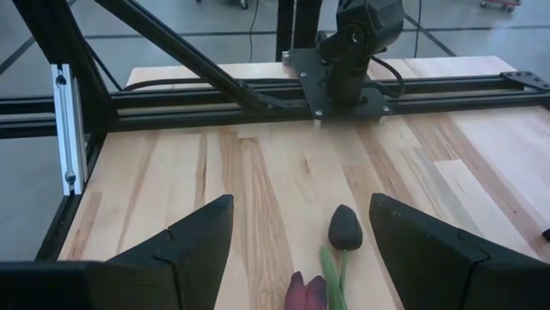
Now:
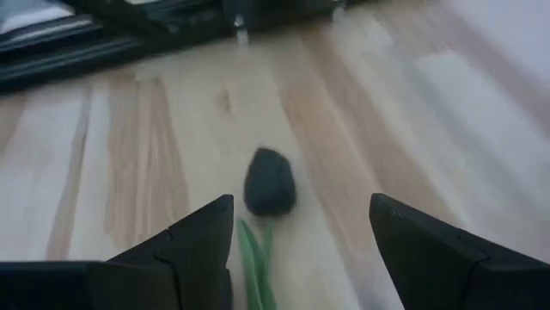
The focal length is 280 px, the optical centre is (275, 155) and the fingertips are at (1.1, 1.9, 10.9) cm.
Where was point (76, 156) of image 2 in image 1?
[199, 184]
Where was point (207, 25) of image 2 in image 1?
[294, 109]
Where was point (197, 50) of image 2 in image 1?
[283, 124]
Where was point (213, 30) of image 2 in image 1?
[298, 113]
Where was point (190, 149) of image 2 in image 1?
[283, 195]
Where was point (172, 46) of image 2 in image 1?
[267, 118]
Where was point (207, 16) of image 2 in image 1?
[295, 103]
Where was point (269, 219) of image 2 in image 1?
[345, 252]
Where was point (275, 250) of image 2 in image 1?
[349, 274]
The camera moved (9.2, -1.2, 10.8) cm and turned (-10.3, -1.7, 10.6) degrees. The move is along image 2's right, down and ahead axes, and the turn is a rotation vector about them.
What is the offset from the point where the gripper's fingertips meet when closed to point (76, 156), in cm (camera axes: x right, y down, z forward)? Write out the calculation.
In image 1: (199, 184)
Lens distortion: small
With the camera's turn undone = (199, 184) rotated by (10.3, 1.7, -10.6) degrees = (210, 146)
Shift in x = 210 − 76 = 134 px
Pixels from centre = 210 − 275 = -65 px
Depth = (focal length × move right − pixels from centre × move ahead) ÷ shift = (280 × 9.2 − (-65) × 10.8) ÷ 134 = (2576 − (-702)) ÷ 134 = 3278 ÷ 134 = 24.5 cm
Right of the camera ≈ -17.7 cm
Down from the camera ≈ 0.1 cm
From the fingertips = (right, down, depth) − fingertips = (-17.7, 0.1, 24.5) − (1.1, 1.9, 10.9) = (-18.8, -1.8, 13.6) cm
Would the fingertips close on that exact spot? no
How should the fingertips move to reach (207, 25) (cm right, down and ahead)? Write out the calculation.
In image 1: (294, 109)
Lens distortion: small
With the camera's turn undone = (294, 109) rotated by (10.3, 1.7, -10.6) degrees = (289, 52)
Shift in x = 289 − 207 = 82 px
Pixels from centre = 289 − 275 = 14 px
Depth = (focal length × move right − pixels from centre × move ahead) ÷ shift = (280 × 9.2 − 14 × 10.8) ÷ 82 = (2576 − 151.2) ÷ 82 = 2424.8 ÷ 82 = 29.6 cm
Right of the camera ≈ -7.3 cm
Down from the camera ≈ -13.9 cm
From the fingertips = (right, down, depth) − fingertips = (-7.3, -13.9, 29.6) − (1.1, 1.9, 10.9) = (-8.4, -15.8, 18.7) cm
Would the fingertips close on that exact spot? no
